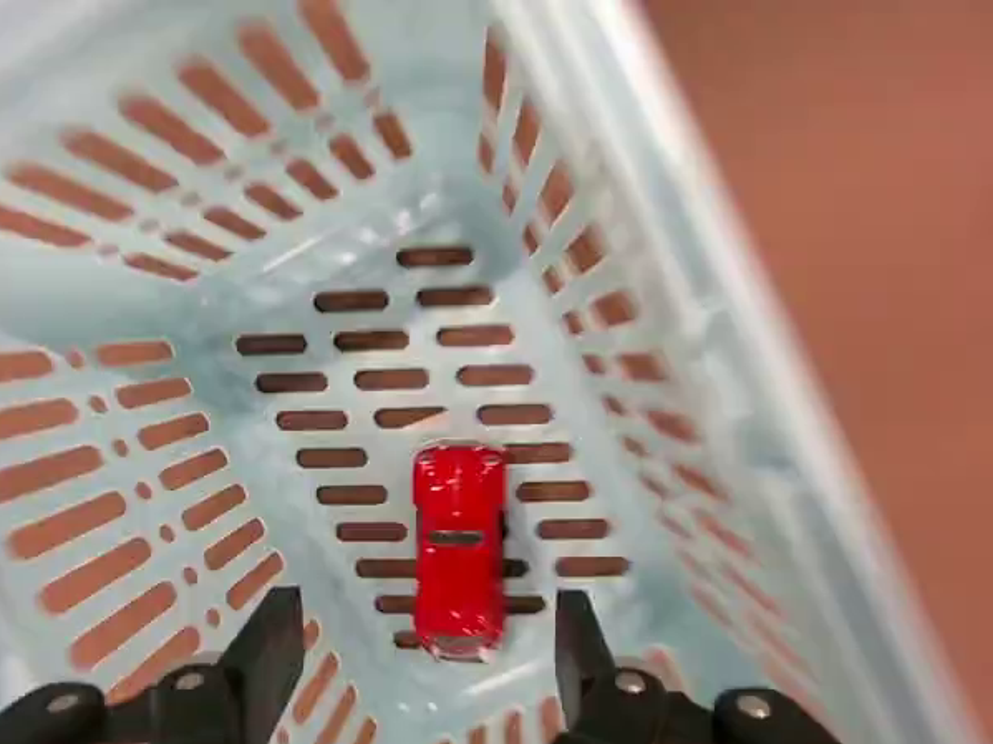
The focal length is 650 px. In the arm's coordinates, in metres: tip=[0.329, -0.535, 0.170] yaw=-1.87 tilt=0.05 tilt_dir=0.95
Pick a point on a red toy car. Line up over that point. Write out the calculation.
Red toy car: pixel (460, 476)
Going straight down, the gripper lands at: (469, 479)
Gap right in the picture ≈ -0.004 m
Gap up in the picture ≈ 0.001 m
Picture right, in the arm's axes = (cos(yaw), sin(yaw)) = (cos(-1.87), sin(-1.87)) = (-0.295, -0.956)
Picture up, in the arm's axes = (-sin(yaw), cos(yaw)) = (0.956, -0.295)
Move = gap right × picture right + gap up × picture up = -0.004 × (-0.295, -0.956) + 0.001 × (0.956, -0.295) = (0.002, 0.004) m
Goal = tip + move = (0.329, -0.535) + (0.002, 0.004) = (0.331, -0.531) m
Length of the move = √(0.002² + 0.004²) = 0.004 m
Lined up before the move (within 0.02 m)? 0.004 < 0.02, so yes
